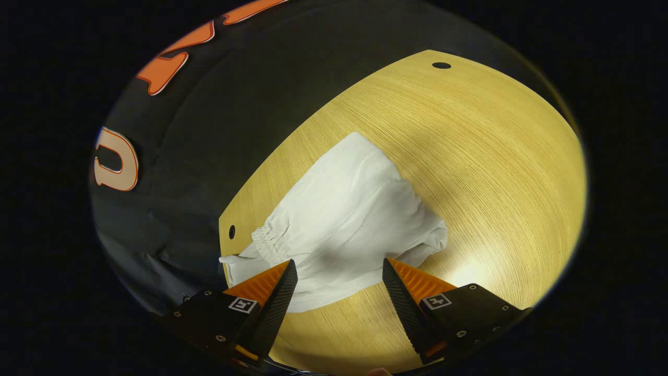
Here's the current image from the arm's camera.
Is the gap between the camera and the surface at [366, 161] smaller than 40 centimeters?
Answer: Yes.
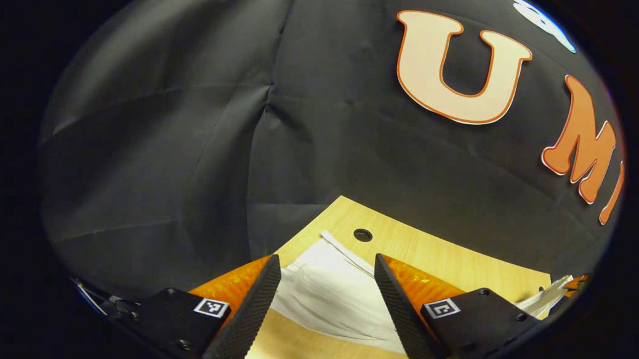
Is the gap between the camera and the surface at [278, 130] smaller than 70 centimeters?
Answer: Yes.
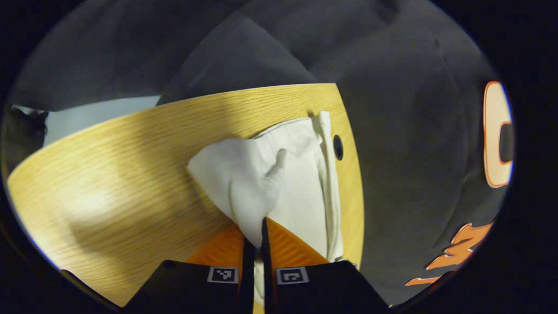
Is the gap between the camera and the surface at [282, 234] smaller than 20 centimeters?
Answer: Yes.
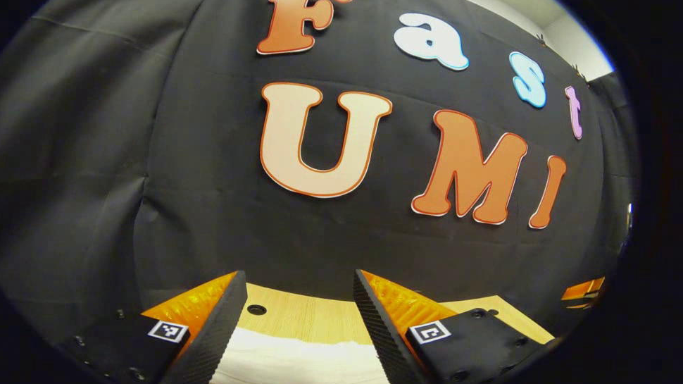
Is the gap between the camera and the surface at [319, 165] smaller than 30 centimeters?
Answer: No.
